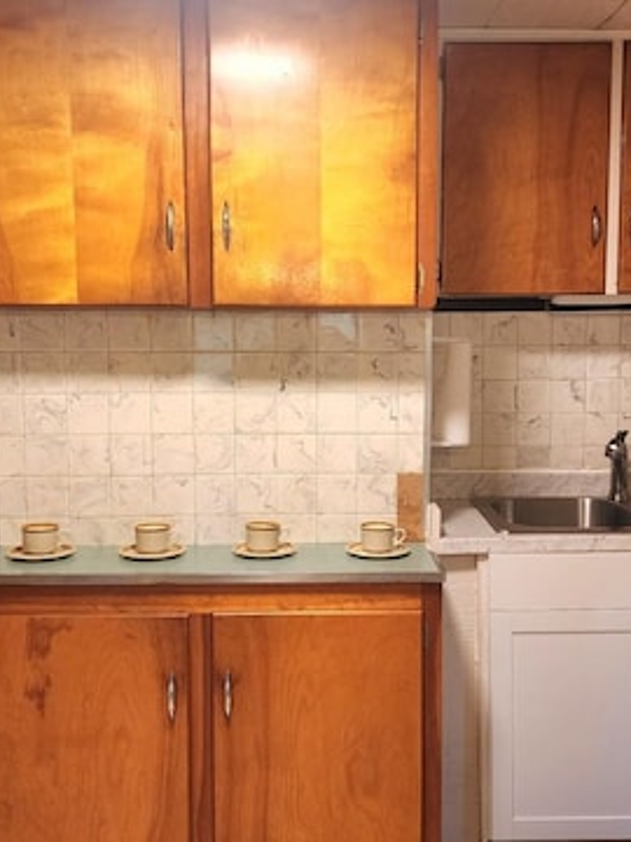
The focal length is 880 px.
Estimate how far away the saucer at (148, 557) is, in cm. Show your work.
Endpoints: (118, 553), (186, 551)
Real size: about 16.6 cm
Size in pixels = sqrt((186 - 118)^2 + (553 - 551)^2) = 68 px
Depth = focal length * real size / size in pixels = 880 * 16.6 / 68 = 214.8 cm
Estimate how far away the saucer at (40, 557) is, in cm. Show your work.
Endpoints: (5, 555), (76, 552)
Real size: about 17.1 cm
Size in pixels = sqrt((76 - 5)^2 + (555 - 552)^2) = 71 px
Depth = focal length * real size / size in pixels = 880 * 17.1 / 71 = 211.9 cm
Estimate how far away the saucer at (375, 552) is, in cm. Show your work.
Endpoints: (346, 551), (412, 549)
Real size: about 16.0 cm
Size in pixels = sqrt((412 - 346)^2 + (551 - 549)^2) = 66 px
Depth = focal length * real size / size in pixels = 880 * 16.0 / 66 = 213.3 cm
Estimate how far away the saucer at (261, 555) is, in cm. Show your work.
Endpoints: (233, 552), (297, 550)
Real size: about 15.8 cm
Size in pixels = sqrt((297 - 233)^2 + (552 - 550)^2) = 64 px
Depth = focal length * real size / size in pixels = 880 * 15.8 / 64 = 217.2 cm
